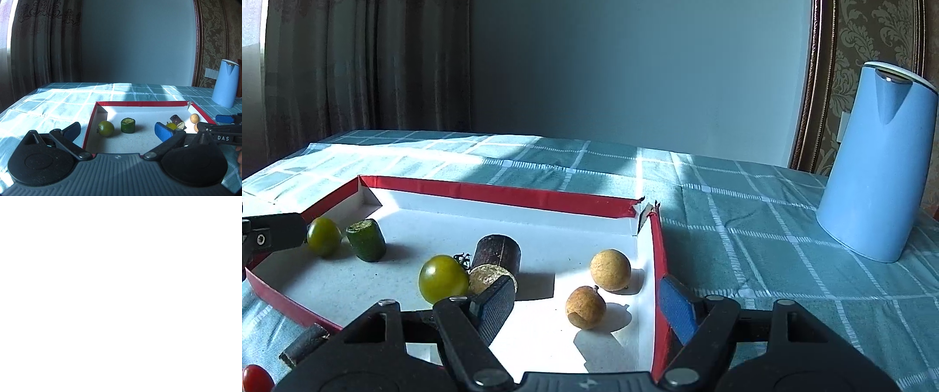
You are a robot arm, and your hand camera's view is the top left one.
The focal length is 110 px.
(1) Give the depth of the red-rimmed cardboard tray seen at [140, 103] relative to the camera. I need it in millimetres.
Solution: About 333 mm from the camera.
(2) Please determine whether the spot at pixel [135, 4] is closer to the camera than the stubby green cylinder seen at [128, 125].
Solution: No.
(3) please estimate depth for the spot at pixel [170, 15]
I need it in millimetres.
Solution: The camera is 823 mm from the spot at pixel [170, 15].
